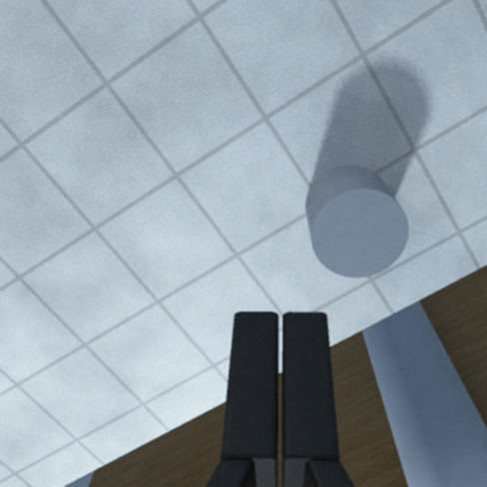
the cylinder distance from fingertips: 60 mm.
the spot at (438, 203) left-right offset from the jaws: Right: 64 mm.
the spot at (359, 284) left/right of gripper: Right.
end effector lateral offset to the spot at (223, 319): Left: 26 mm.
